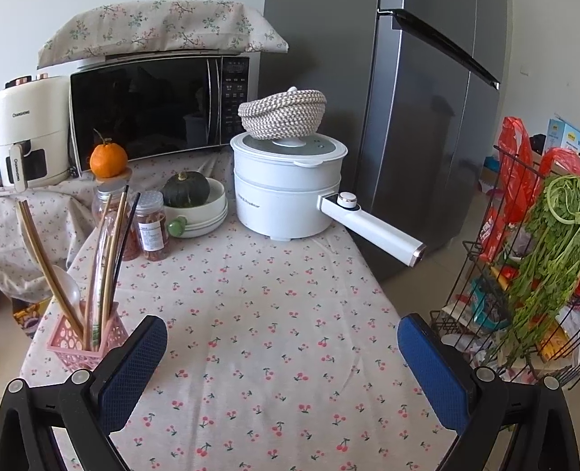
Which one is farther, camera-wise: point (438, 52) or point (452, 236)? point (452, 236)
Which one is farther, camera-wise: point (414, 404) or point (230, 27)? point (230, 27)
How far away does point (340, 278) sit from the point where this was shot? 479 millimetres
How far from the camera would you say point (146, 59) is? 459 millimetres
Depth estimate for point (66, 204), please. 506 millimetres
